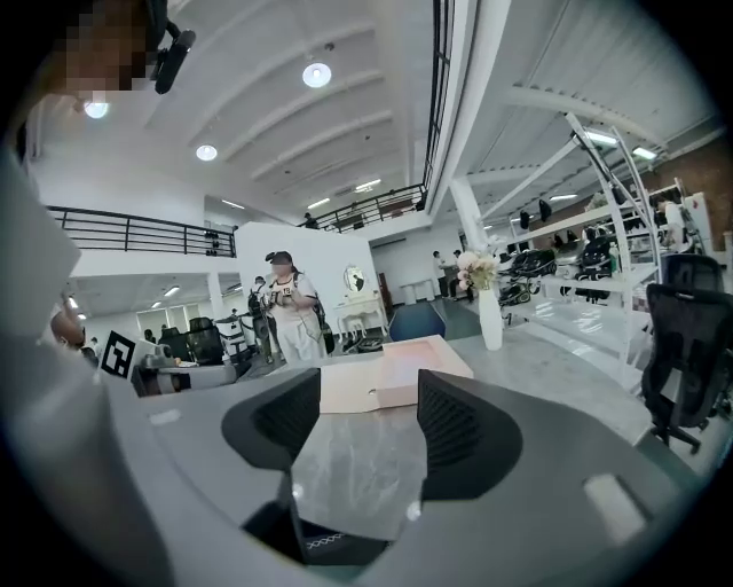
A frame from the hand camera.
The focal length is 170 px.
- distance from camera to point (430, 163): 3.63 metres
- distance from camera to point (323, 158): 5.73 metres
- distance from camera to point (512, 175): 2.47 metres
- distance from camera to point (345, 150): 5.54 metres
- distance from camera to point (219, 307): 3.78 metres
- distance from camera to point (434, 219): 4.44 metres
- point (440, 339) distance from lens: 0.61 metres
